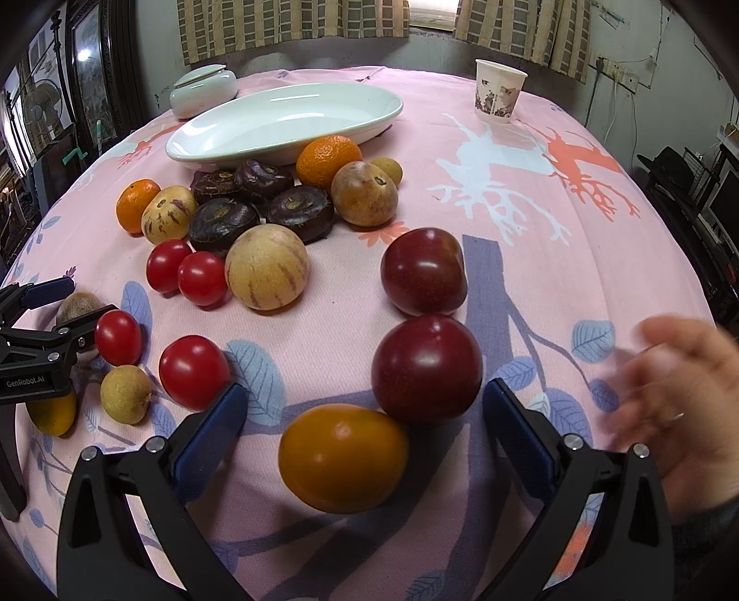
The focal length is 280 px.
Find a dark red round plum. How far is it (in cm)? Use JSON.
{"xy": [427, 364], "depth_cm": 8.4}
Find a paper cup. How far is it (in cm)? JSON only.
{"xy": [499, 82], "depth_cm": 25.0}
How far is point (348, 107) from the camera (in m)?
0.291
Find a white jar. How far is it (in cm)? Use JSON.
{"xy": [208, 86], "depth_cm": 33.7}
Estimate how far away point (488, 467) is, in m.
0.091
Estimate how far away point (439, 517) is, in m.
0.081
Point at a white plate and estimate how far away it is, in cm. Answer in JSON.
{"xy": [268, 126], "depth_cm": 27.6}
